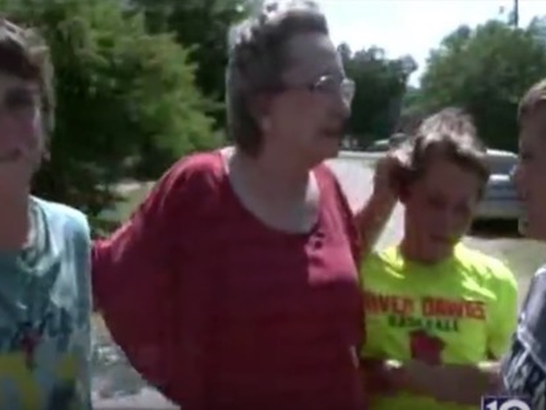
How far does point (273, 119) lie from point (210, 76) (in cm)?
2500

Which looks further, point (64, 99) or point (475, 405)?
point (64, 99)

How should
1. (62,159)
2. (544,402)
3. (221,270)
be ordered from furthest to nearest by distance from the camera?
1. (62,159)
2. (221,270)
3. (544,402)

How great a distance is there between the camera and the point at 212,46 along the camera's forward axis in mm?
29746

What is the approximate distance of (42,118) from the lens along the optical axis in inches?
95.1

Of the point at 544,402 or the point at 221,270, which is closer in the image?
the point at 544,402

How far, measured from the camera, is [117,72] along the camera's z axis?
1634 cm

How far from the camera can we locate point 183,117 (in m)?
18.5

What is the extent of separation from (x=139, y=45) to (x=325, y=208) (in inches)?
577

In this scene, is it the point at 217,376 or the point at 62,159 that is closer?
the point at 217,376

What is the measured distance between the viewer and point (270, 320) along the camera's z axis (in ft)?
8.60

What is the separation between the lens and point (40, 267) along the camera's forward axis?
2.37m

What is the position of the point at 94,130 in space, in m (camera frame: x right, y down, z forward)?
(-1.93, -0.81, 15.61)

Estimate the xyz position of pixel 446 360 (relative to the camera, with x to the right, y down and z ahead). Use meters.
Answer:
(0.35, 0.31, 2.91)

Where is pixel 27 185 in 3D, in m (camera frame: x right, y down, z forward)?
(-0.40, -0.03, 2.37)

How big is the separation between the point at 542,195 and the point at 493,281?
31.0 inches

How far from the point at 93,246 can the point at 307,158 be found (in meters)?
0.43

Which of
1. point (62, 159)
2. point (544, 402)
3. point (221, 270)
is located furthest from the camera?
point (62, 159)

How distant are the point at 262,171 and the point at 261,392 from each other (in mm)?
412

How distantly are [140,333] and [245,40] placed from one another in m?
0.58

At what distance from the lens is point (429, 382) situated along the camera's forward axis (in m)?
2.85

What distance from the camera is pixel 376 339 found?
294 cm

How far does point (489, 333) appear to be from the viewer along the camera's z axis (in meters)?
2.97
